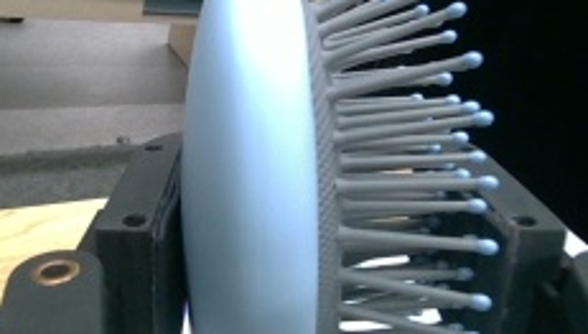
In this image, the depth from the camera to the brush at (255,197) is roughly 0.07 m.
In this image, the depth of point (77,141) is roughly 1.41 m.
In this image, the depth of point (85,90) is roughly 1.62 m.
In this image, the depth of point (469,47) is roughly 1.42 m.
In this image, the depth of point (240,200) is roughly 0.07 m.
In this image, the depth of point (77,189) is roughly 1.27 m.
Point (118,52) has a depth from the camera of 1.88 m.
